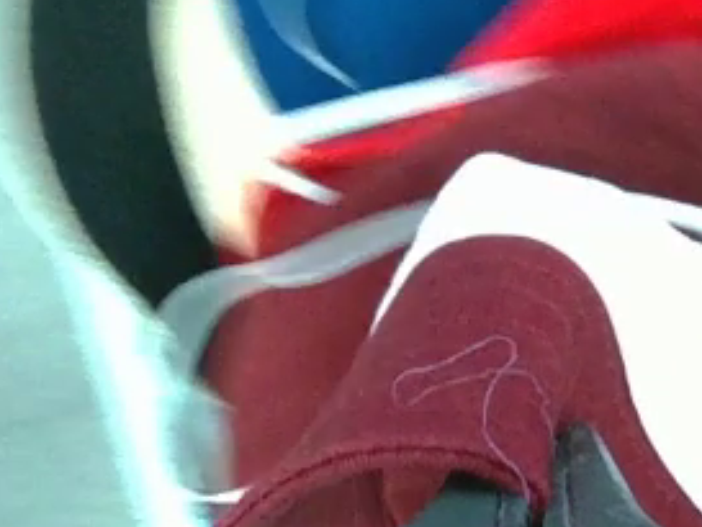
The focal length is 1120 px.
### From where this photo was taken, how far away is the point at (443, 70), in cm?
about 30.0 centimeters

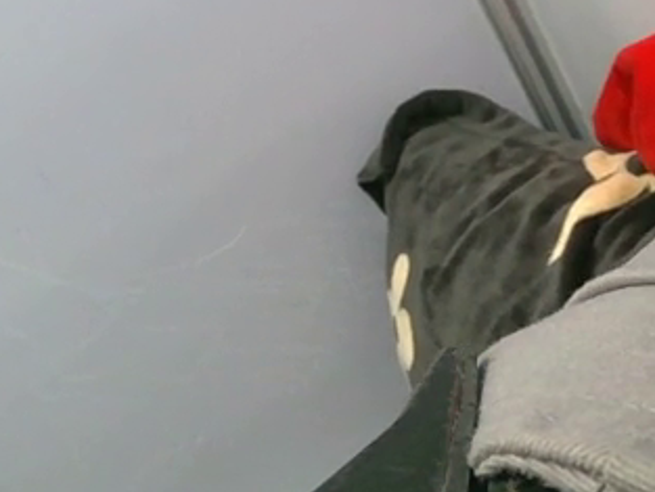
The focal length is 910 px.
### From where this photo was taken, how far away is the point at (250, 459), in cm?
about 81.9 centimeters

